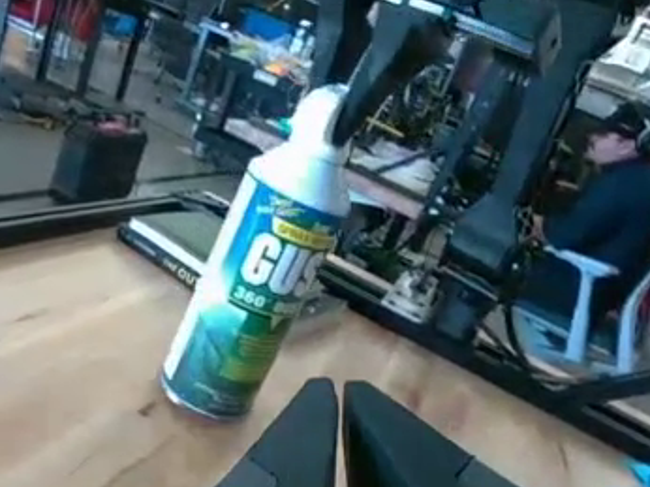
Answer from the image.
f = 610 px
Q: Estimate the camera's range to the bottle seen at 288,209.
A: around 33.7 cm
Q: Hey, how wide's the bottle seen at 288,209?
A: around 6.2 cm
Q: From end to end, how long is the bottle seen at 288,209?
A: around 21.4 cm
